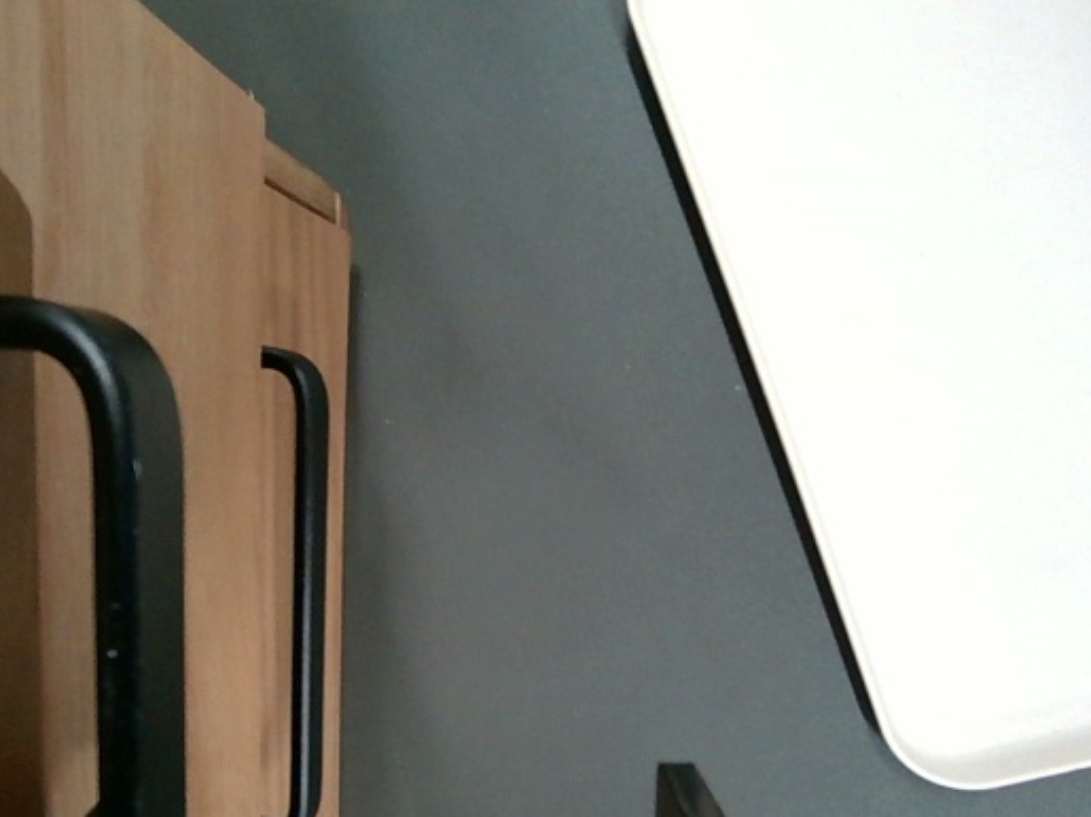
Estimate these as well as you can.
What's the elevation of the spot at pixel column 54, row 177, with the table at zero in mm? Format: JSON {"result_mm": 236}
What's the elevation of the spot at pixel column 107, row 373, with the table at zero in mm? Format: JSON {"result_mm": 272}
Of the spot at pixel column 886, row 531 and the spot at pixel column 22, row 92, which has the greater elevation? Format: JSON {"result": "spot at pixel column 22, row 92"}
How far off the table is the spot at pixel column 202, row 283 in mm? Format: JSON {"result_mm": 184}
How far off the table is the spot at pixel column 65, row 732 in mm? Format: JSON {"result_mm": 249}
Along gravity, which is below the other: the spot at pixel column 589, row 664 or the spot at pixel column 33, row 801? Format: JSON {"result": "spot at pixel column 589, row 664"}
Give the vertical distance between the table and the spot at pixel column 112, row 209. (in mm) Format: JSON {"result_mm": 219}
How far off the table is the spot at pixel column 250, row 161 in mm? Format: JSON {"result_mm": 151}
